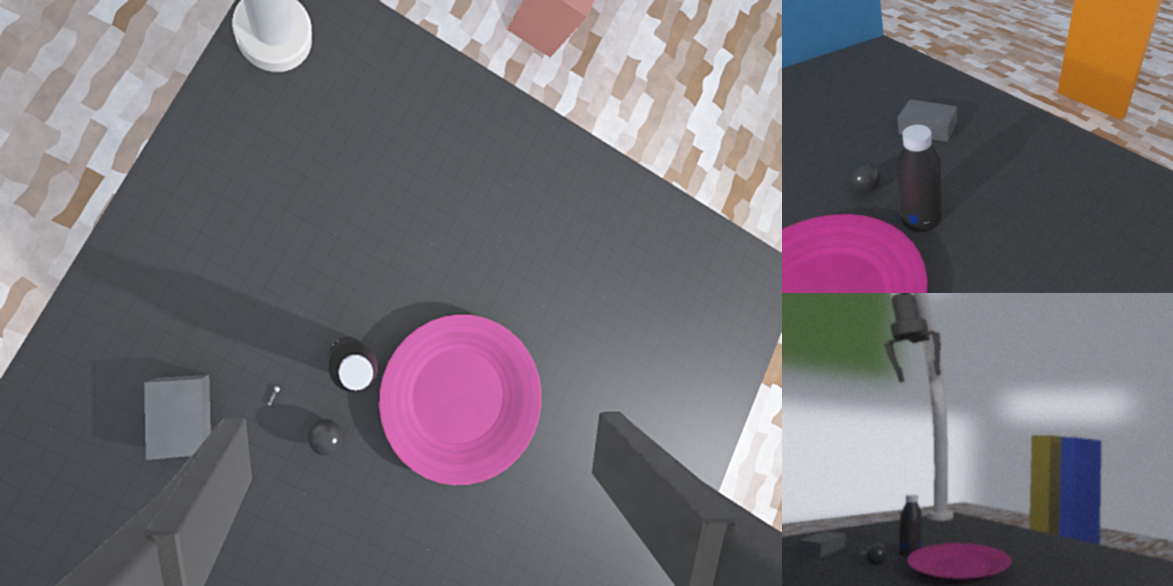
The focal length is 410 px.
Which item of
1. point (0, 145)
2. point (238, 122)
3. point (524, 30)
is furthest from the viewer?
point (524, 30)

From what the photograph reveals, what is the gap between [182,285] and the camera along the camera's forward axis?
47.8cm

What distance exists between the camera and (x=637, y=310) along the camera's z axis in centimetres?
56.8

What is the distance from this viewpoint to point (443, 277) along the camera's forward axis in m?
0.527

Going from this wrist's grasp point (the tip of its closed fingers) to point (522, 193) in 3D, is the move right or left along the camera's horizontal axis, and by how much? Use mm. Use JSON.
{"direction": "right", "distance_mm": 166}

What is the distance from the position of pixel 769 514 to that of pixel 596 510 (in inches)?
64.23

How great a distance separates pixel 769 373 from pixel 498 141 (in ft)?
5.733

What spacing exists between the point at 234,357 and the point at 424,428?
0.798 ft

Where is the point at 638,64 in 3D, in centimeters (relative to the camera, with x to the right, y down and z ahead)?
(93.0, -86.1, 155.5)

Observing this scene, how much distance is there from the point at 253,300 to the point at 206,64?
0.945 feet

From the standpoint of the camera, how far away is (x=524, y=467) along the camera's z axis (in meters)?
0.533

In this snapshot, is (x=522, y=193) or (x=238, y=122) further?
(x=522, y=193)

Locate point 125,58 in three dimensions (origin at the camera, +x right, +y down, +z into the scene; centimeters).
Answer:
(-81.3, -72.3, 127.2)

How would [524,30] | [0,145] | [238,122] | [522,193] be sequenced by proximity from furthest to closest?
[524,30] → [0,145] → [522,193] → [238,122]

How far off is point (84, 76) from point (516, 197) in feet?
4.603

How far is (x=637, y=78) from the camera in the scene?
61.09 inches

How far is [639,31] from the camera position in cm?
156.2

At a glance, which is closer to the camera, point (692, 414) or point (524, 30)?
point (692, 414)

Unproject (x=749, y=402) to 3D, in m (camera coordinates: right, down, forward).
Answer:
(0.511, 0.156, 0.590)

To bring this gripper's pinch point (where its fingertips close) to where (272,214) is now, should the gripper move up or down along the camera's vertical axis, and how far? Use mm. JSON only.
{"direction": "up", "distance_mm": 134}

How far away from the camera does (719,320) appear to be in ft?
1.930

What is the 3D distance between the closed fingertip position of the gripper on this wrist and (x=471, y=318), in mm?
412

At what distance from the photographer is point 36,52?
1233 mm

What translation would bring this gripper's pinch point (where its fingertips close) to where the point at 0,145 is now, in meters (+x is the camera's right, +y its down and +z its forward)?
(-1.148, -0.469, 1.101)

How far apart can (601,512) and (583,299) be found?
28.2 centimetres

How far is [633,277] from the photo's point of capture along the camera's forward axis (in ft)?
1.869
